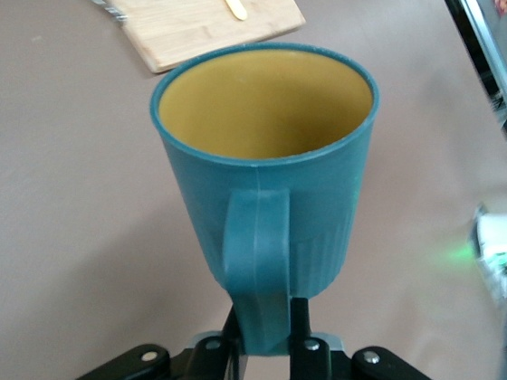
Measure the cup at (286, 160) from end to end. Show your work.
Actual span ≈ 11.3 cm
Edge pixels: (242, 45), (332, 279)
Span in the image = √((332 - 242)² + (279 - 45)²) = 251 px
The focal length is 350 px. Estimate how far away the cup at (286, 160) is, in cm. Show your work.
Distance from the camera = focal length × actual span / span in the image = 350 × 11.3 / 251 = 15.8 cm
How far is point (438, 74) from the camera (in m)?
1.07
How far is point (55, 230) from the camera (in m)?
0.30
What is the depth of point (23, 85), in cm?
31.1
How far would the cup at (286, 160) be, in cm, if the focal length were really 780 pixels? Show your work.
Distance from the camera = focal length × actual span / span in the image = 780 × 11.3 / 251 = 35.1 cm
